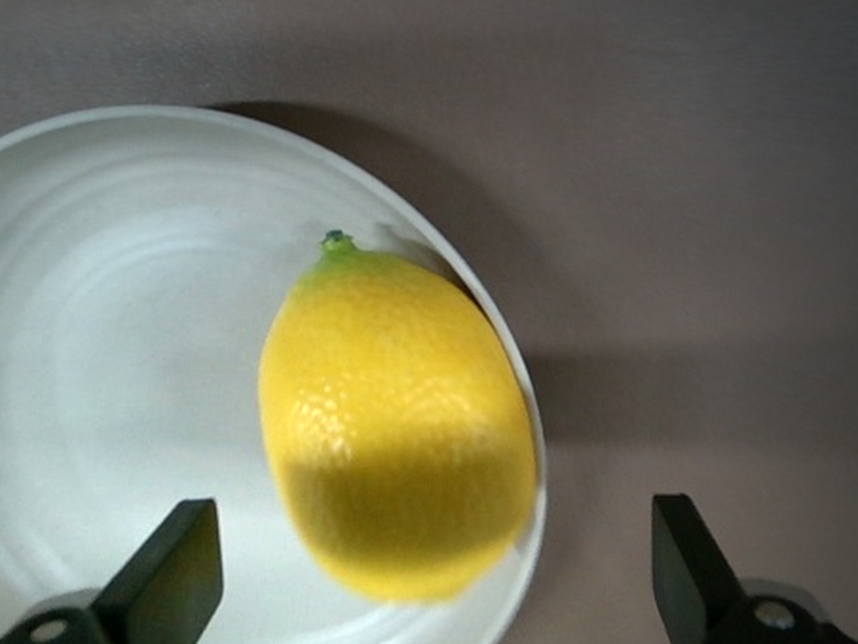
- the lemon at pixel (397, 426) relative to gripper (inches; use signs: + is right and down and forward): [-0.3, -0.8, -0.2]
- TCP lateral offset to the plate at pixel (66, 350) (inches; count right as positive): -4.5
